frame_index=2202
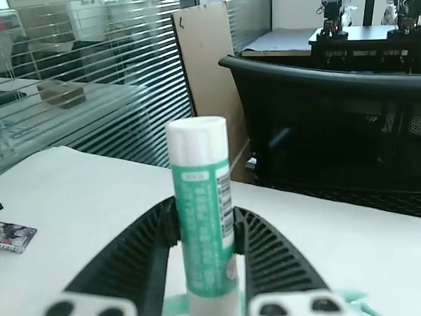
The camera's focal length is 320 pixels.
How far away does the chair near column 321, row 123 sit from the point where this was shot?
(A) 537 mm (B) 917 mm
A
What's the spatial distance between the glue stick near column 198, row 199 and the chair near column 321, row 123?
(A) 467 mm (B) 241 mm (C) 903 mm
A
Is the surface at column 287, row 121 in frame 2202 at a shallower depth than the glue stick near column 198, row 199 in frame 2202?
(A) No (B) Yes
A
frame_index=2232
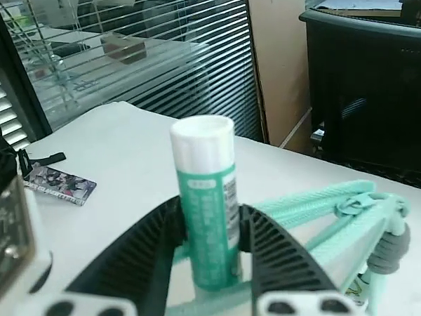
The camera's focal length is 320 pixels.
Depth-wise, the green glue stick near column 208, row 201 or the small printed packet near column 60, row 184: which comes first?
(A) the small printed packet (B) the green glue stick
B
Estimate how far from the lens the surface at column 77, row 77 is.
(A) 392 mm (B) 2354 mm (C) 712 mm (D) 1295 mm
C
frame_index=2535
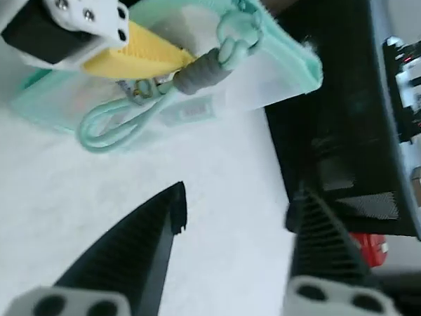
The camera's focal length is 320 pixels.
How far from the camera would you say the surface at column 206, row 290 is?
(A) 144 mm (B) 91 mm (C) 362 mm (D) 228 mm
C
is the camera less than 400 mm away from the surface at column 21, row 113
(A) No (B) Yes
B
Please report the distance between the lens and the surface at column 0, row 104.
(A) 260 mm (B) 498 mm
A
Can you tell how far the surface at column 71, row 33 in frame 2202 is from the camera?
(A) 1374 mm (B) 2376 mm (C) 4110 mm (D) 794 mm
D
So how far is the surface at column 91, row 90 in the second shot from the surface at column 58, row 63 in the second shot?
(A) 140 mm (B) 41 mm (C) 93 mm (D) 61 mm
C
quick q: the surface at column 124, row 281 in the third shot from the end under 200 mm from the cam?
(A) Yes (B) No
A
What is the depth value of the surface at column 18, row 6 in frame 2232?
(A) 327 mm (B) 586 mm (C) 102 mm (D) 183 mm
B
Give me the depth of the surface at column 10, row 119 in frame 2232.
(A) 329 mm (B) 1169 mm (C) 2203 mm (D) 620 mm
D
